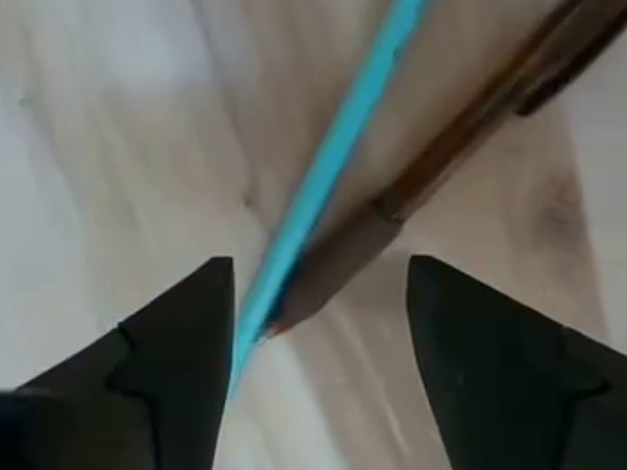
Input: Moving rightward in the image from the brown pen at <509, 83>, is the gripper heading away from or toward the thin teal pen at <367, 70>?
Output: Away from
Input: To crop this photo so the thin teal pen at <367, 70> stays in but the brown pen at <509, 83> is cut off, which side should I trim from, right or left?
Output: Right
